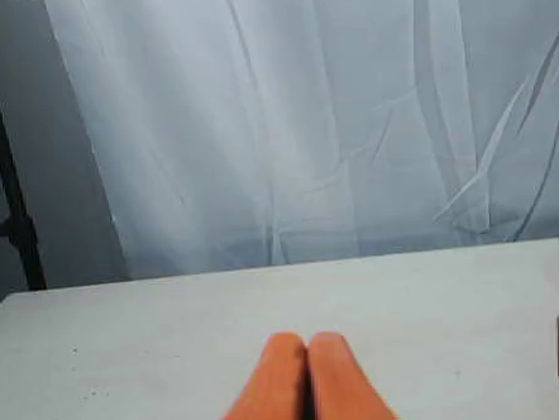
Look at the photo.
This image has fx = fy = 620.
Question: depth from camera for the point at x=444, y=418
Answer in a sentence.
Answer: The range from the camera to the point at x=444, y=418 is 17.3 inches.

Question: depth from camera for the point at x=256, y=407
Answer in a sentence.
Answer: The range from the camera to the point at x=256, y=407 is 3.4 inches.

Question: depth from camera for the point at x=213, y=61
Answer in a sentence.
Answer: The range from the camera to the point at x=213, y=61 is 28.0 inches.

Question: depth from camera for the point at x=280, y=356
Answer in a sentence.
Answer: The range from the camera to the point at x=280, y=356 is 4.1 inches.

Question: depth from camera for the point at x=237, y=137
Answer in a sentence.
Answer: The range from the camera to the point at x=237, y=137 is 29.2 inches.

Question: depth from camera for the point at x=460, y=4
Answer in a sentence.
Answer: The range from the camera to the point at x=460, y=4 is 26.1 inches.

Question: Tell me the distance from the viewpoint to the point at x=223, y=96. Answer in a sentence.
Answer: From where the picture was taken, the point at x=223, y=96 is about 28.5 inches away.

